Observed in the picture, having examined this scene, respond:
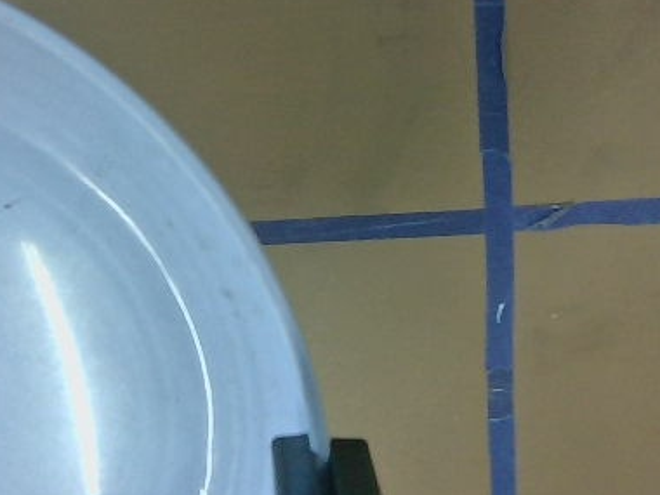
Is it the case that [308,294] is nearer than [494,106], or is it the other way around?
[494,106]

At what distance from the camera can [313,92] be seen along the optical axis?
0.926 feet

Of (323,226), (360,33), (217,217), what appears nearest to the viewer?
(217,217)

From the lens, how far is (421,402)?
326mm

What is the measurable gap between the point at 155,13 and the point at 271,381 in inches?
6.06

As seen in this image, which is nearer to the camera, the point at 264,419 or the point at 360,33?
the point at 264,419

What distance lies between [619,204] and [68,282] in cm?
19.1

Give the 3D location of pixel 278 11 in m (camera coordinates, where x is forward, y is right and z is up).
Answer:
(0.272, -0.018, 0.082)

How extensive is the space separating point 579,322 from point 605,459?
62 mm

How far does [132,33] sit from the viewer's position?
0.279 meters

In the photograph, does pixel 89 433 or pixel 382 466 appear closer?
pixel 89 433

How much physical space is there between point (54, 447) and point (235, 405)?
0.168 ft

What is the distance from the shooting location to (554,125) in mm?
280

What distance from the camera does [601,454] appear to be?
12.98 inches

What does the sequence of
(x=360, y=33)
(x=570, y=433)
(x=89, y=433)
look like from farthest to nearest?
(x=570, y=433) → (x=360, y=33) → (x=89, y=433)

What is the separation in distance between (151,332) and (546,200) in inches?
6.16

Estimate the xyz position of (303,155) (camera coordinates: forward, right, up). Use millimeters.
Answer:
(291, -10, 34)

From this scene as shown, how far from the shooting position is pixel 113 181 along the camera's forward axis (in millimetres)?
187

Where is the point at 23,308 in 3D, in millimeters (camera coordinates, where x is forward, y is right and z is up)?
(198, -77, -15)

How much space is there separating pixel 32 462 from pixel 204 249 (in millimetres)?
75

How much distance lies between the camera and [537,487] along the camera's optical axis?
33.8 centimetres

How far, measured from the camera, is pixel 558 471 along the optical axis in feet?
1.096

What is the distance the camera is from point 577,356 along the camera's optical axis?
313mm
